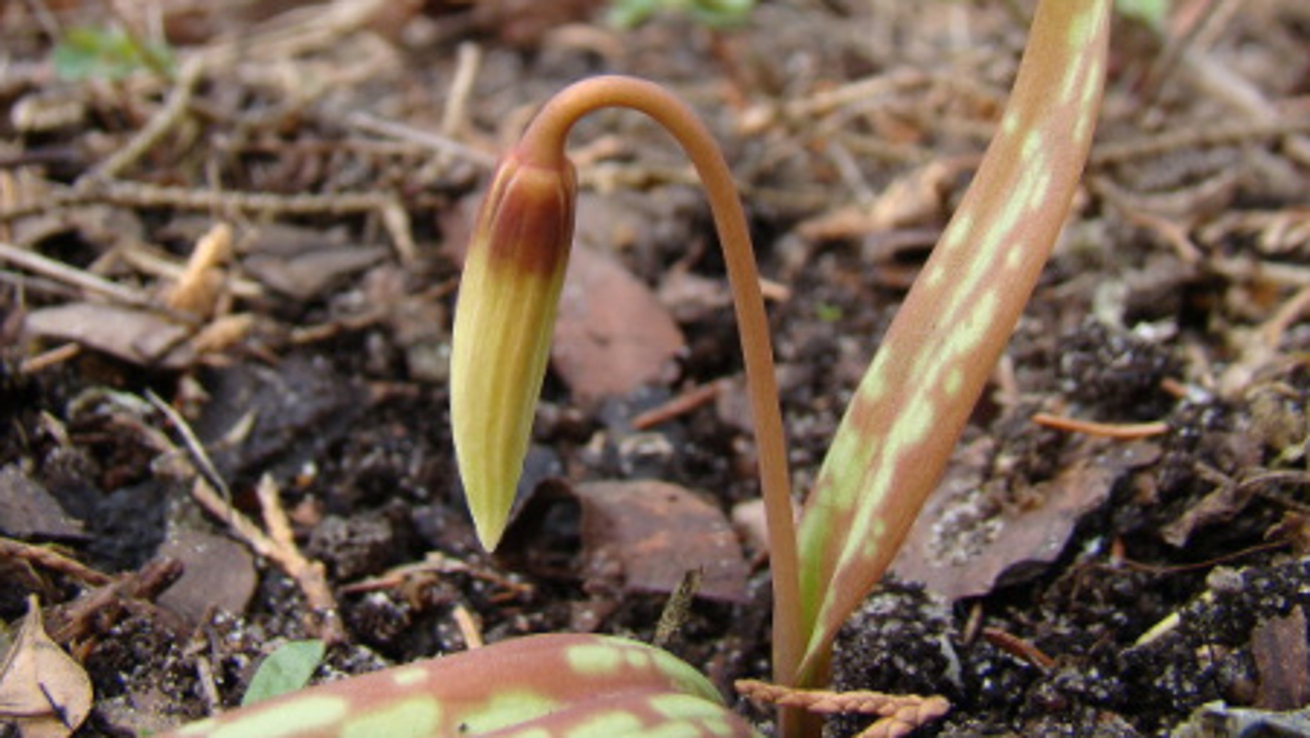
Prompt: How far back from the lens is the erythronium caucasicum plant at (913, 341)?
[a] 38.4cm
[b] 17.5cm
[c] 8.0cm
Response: [b] 17.5cm

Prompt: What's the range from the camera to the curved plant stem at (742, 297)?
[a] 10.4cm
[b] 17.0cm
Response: [b] 17.0cm

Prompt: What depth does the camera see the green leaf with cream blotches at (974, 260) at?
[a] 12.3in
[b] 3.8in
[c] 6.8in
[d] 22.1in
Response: [c] 6.8in

